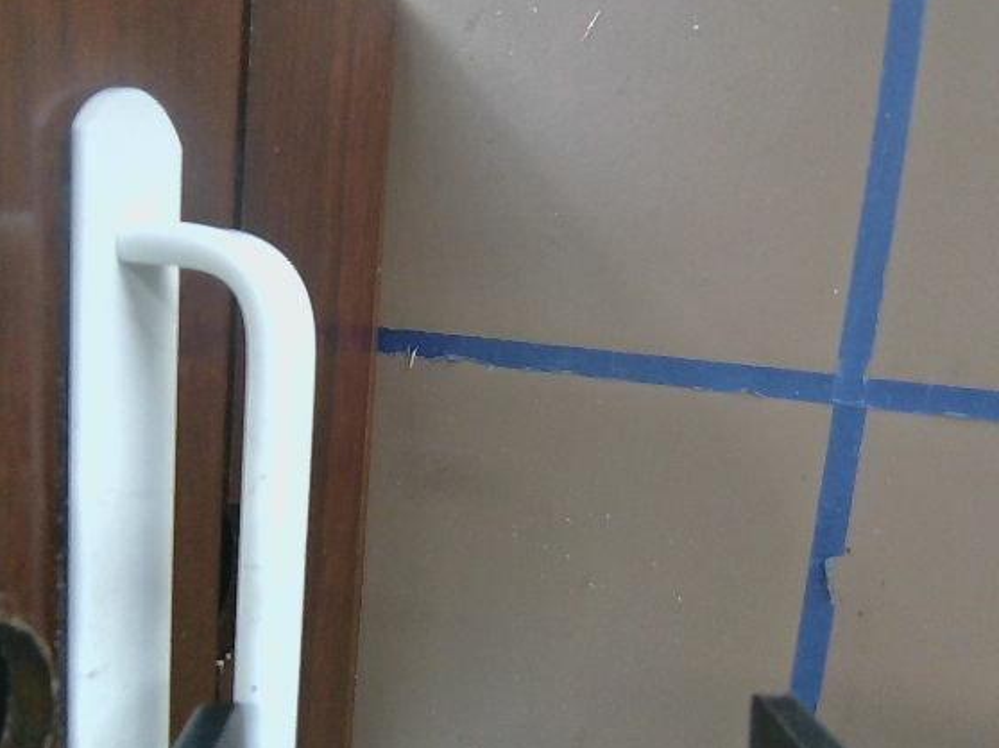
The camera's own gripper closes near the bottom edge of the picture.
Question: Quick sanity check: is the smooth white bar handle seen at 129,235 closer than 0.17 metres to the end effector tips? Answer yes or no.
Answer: yes

